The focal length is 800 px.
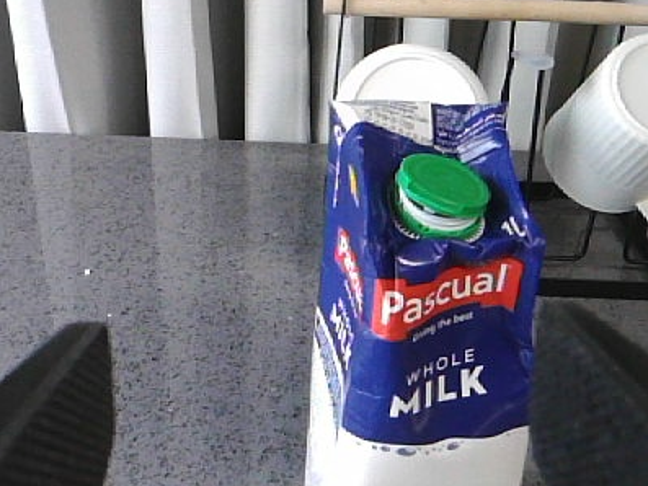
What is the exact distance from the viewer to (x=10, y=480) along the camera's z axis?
81 mm

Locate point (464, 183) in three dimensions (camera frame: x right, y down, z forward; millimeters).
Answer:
(44, -19, 249)

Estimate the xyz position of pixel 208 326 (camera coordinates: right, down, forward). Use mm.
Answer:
(-69, 50, 488)

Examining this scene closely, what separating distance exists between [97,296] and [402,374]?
0.307 m

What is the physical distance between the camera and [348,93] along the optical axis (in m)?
0.429

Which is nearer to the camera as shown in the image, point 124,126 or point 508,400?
point 508,400

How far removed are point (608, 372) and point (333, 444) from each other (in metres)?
0.206

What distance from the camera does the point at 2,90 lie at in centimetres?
70.7

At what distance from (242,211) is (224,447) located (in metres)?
0.222

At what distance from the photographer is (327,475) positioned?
0.301 meters

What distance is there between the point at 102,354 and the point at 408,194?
149 mm

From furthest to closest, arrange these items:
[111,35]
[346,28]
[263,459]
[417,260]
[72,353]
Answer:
[111,35]
[346,28]
[263,459]
[417,260]
[72,353]

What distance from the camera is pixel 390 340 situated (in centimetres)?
24.4

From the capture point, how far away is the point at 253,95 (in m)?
0.672

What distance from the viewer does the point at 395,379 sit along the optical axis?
25.3 cm

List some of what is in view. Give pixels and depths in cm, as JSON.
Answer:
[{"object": "milk", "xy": [423, 397], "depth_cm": 26.3}]

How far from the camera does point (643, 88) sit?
0.433 m

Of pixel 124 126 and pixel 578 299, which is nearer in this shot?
pixel 578 299
